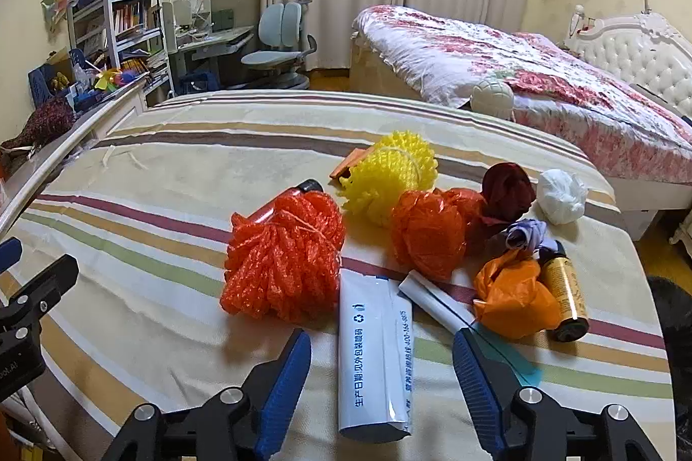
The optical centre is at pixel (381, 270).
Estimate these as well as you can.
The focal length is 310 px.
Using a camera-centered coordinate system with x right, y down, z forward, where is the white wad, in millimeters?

147, -52, 222

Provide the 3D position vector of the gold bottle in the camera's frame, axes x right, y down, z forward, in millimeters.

110, 23, 162

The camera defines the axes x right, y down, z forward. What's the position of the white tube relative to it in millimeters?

-4, 41, 127

